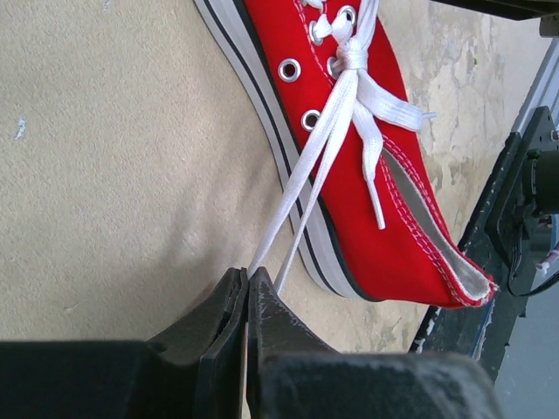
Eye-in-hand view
[request] Which of these is closer to the viewer: point column 173, row 62 or point column 510, row 291?
[reply] Point column 173, row 62
[request] Please compute the straight-line distance between point column 173, row 62 and point column 510, row 291.
[reply] 33.0 cm
[request] how far apart point column 50, row 269 and point column 504, row 395
[reply] 37.9 cm
[request] From point column 93, row 163, how far is point column 266, row 84?
[reply] 7.3 cm
[request] What depth does the camera see point column 266, row 84 at?
[reply] 15.2 cm
[request] Is the distance from the camera to point column 50, row 269 greater than the distance to point column 504, row 395?
[reply] No
[request] the depth at point column 44, row 232?
[reply] 11.9 cm
